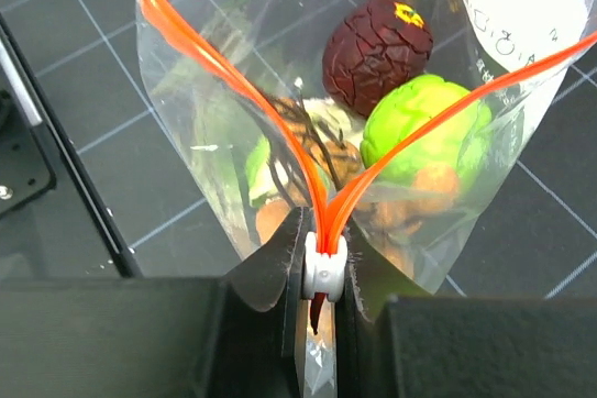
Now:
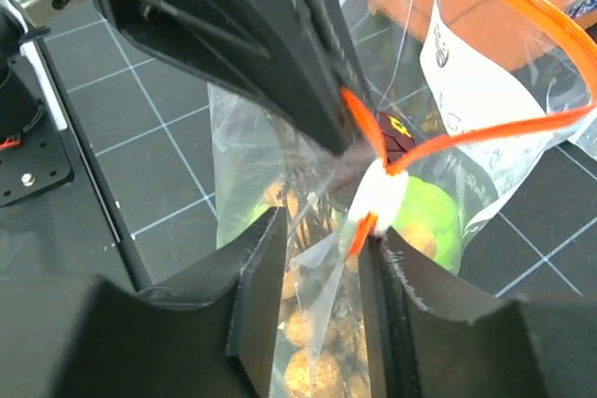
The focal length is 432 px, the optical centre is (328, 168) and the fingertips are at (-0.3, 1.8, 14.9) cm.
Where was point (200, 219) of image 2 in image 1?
[203, 224]
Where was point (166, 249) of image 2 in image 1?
[169, 262]
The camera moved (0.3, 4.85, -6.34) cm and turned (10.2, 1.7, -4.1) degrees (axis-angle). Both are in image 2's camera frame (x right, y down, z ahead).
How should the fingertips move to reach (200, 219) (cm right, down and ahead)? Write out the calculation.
In image 1: (203, 224)
Lens distortion: small
With the camera's turn undone = (203, 224) rotated by (-10.2, -1.7, 4.1) degrees = (177, 296)
Parallax in y = 296 - 219 = 77 px
Pixels from centre = 296 - 168 = 128 px
Depth = (focal length * move down - pixels from centre * move ahead) / parallax = (432 * 4.85 - 128 * (-6.34)) / 77 = (2095.2 - (-811.52)) / 77 = 2906.72 / 77 = 37.7 cm
Right of the camera = (x - centre x) * depth / focal length = (200 - 328) * 37.7 / 432 = -11.2 cm
Down from the camera = (y - centre y) * depth / focal length = (219 - 168) * 37.7 / 432 = 4.5 cm
Offset = (right, down, depth) - fingertips = (-11.2, 4.5, 37.7) - (-0.3, 1.8, 14.9) = (-10.9, 2.7, 22.8) cm
Between the fingers? no
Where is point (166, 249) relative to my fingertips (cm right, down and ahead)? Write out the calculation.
In image 1: (169, 262)
Lens distortion: small
With the camera's turn undone = (169, 262) rotated by (-10.2, -1.7, 4.1) degrees = (135, 335)
Parallax in y = 335 - 249 = 86 px
Pixels from centre = 335 - 168 = 167 px
Depth = (focal length * move down - pixels from centre * move ahead) / parallax = (432 * 4.85 - 167 * (-6.34)) / 86 = (2095.2 - (-1058.78)) / 86 = 3153.98 / 86 = 36.7 cm
Right of the camera = (x - centre x) * depth / focal length = (166 - 328) * 36.7 / 432 = -13.8 cm
Down from the camera = (y - centre y) * depth / focal length = (249 - 168) * 36.7 / 432 = 6.9 cm
Offset = (right, down, depth) - fingertips = (-13.8, 6.9, 36.7) - (-0.3, 1.8, 14.9) = (-13.5, 5.1, 21.8) cm
Between the fingers? no
